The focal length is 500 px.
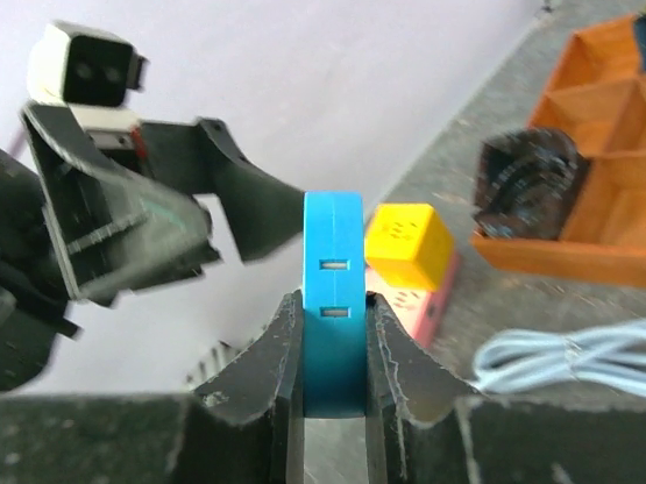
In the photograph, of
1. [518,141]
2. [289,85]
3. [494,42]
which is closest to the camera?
[518,141]

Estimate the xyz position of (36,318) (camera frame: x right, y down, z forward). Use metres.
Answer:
(-0.184, 0.049, 0.330)

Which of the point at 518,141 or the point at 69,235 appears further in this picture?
the point at 518,141

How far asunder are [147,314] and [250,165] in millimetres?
491

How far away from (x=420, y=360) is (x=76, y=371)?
760 mm

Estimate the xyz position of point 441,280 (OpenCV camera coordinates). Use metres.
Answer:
(0.112, 0.037, 0.469)

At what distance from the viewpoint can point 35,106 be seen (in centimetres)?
25.5

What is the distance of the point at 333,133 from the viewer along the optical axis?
0.712m

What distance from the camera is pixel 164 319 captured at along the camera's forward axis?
2.450 ft

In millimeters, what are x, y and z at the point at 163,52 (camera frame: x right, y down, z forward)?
(-190, -226, 609)

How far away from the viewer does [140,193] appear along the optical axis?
23.4cm

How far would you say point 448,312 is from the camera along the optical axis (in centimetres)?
47.9

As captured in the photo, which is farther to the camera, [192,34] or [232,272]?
[232,272]

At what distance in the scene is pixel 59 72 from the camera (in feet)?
0.963

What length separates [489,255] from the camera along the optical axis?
0.443m

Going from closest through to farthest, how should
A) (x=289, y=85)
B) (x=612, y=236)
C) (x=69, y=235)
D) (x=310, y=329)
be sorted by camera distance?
1. (x=310, y=329)
2. (x=69, y=235)
3. (x=612, y=236)
4. (x=289, y=85)

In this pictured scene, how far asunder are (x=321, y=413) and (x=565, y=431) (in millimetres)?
98

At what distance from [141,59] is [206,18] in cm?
32.5

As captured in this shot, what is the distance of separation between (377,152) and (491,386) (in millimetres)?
444

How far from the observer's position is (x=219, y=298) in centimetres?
76.0

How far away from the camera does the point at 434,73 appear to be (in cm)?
72.3

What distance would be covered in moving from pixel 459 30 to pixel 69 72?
1.882 ft

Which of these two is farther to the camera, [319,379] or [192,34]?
[192,34]
